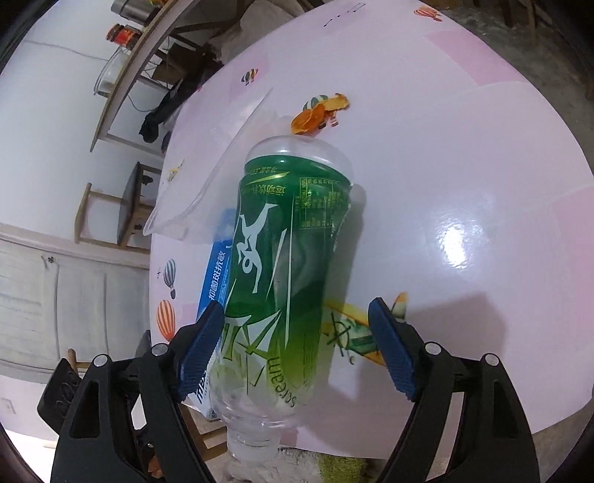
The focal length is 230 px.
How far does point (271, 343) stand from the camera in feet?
0.347

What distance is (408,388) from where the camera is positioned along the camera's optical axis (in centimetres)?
6.2

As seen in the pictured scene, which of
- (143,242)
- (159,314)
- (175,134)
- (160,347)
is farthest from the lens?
(143,242)

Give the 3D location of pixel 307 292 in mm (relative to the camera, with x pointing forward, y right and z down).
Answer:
(114, 7, 23)

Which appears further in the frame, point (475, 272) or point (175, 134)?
point (175, 134)

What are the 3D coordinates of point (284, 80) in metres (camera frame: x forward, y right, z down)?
(0.238, -0.013, -0.215)

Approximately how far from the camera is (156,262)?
35.6cm

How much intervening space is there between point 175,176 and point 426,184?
41.3cm

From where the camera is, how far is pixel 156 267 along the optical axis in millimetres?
355

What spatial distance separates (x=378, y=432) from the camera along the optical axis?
0.108 meters

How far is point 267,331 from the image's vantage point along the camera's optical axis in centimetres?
10.6

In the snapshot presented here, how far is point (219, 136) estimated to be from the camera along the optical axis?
0.988 ft

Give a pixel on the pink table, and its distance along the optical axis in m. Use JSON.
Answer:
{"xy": [464, 167], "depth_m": 0.110}

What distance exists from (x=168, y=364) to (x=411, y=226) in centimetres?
14.4

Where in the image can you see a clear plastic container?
(208, 193)

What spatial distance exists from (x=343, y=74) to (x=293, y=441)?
1.146 feet

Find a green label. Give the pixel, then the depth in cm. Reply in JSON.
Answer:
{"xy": [282, 260], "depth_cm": 10.9}

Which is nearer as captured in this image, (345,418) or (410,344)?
(410,344)

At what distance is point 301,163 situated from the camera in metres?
0.110

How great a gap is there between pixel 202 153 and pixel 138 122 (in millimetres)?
1254
